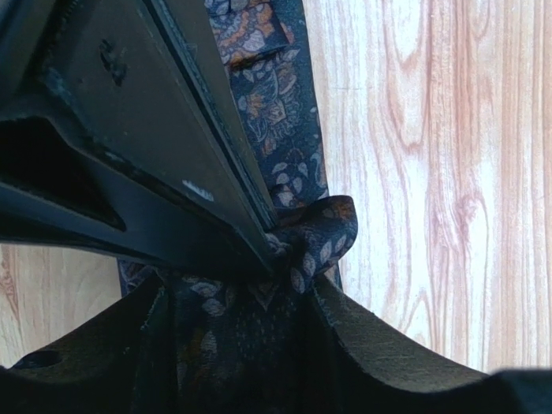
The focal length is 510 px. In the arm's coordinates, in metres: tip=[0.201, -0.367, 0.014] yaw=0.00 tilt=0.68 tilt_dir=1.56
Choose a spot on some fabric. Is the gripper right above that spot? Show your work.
Fabric: at (240, 349)
Where the gripper would land: (239, 264)
Offset right in the image ≈ 0.000 m
Offset up in the image ≈ -0.011 m
Image right, in the arm's axes = (cos(yaw), sin(yaw)) = (cos(0.00), sin(0.00)) = (1.000, 0.000)
Image up, in the arm's axes = (-sin(yaw), cos(yaw)) = (0.000, 1.000)
Move = offset right × image right + offset up × image up = 0.000 × (1.000, 0.000) + (-0.011) × (0.000, 1.000) = (0.000, -0.011) m
Goal = tip + move = (0.201, -0.367) + (0.000, -0.011) = (0.201, -0.378) m
Distance to move = √(0.000² + (-0.011)²) = 0.011 m
Lined up (within 0.02 m)? 0.011 < 0.02, so yes
